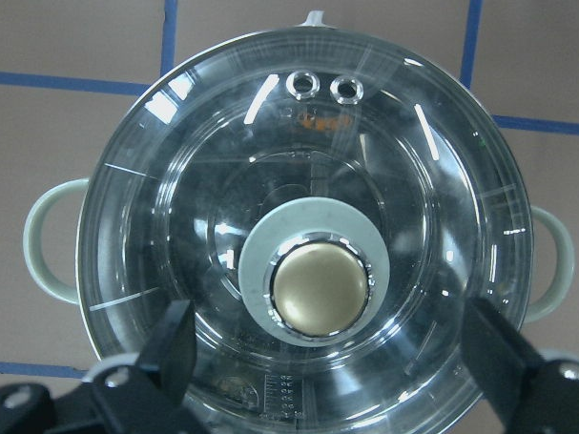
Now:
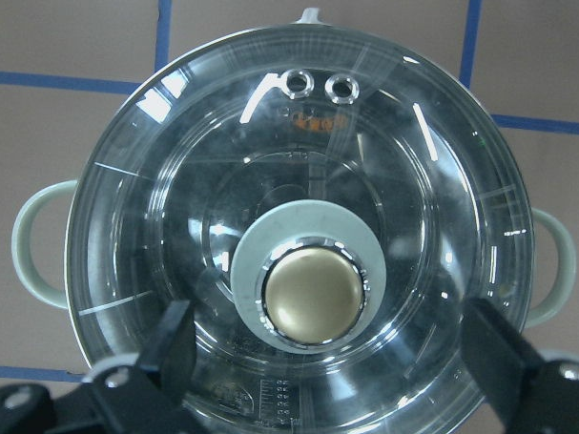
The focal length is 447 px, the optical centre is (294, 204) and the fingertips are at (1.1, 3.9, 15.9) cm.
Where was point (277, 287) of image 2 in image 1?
[285, 281]
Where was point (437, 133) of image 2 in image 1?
[438, 132]
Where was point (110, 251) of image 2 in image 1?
[119, 247]
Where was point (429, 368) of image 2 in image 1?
[430, 363]
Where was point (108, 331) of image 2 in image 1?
[117, 326]
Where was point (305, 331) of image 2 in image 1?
[312, 323]
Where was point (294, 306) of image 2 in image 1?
[301, 299]
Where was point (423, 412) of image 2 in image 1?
[424, 406]
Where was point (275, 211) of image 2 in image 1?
[281, 208]
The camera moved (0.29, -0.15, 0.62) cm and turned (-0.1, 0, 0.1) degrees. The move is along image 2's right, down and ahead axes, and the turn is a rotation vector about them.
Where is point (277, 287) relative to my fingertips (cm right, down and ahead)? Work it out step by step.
In image 1: (285, 281)
Lens distortion: small
Corrected for the turn = (285, 281) rotated by (0.1, 0, -0.1) degrees = (285, 280)
Parallax in x = 285 − 277 = 8 px, too small to triangulate
Depth by eye ≈ 17.0 cm
Right of the camera = (x − centre x) × depth / focal length = (277 − 294) × 17.0 / 447 = -0.6 cm
Down from the camera = (y − centre y) × depth / focal length = (287 − 204) × 17.0 / 447 = 3.2 cm
Offset = (right, down, depth) − fingertips = (-0.6, 3.2, 17.0) − (1.1, 3.9, 15.9) = (-1.7, -0.7, 1.1) cm
Is that point where the fingertips would close? maybe
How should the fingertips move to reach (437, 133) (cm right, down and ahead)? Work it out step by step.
In image 1: (438, 132)
Lens distortion: small
Corrected for the turn = (438, 132) rotated by (0.1, 0, -0.1) degrees = (438, 131)
Parallax in y = 131 − 133 = -2 px, too small to triangulate
Depth by eye ≈ 22.8 cm
Right of the camera = (x − centre x) × depth / focal length = (437 − 294) × 22.8 / 447 = 7.3 cm
Down from the camera = (y − centre y) × depth / focal length = (133 − 204) × 22.8 / 447 = -3.6 cm
Offset = (right, down, depth) − fingertips = (7.3, -3.6, 22.8) − (1.1, 3.9, 15.9) = (6.2, -7.5, 6.9) cm
Is that point where the fingertips would close? no
